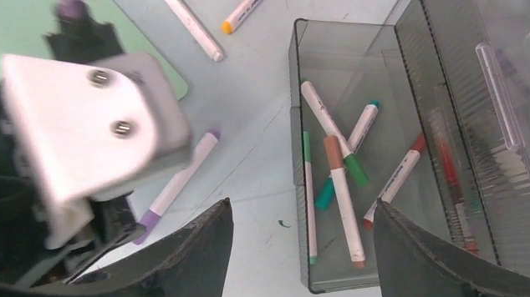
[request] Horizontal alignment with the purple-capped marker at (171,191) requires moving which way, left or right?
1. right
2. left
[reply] 2
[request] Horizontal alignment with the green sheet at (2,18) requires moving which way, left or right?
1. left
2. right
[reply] 1
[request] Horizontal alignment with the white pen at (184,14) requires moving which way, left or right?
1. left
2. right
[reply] 1
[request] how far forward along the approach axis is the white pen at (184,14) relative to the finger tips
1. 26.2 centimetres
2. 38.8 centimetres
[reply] 1
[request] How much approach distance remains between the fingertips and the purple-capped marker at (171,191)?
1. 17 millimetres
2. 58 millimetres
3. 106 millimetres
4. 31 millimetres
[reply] 3
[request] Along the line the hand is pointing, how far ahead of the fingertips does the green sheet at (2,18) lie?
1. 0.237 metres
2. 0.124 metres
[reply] 1
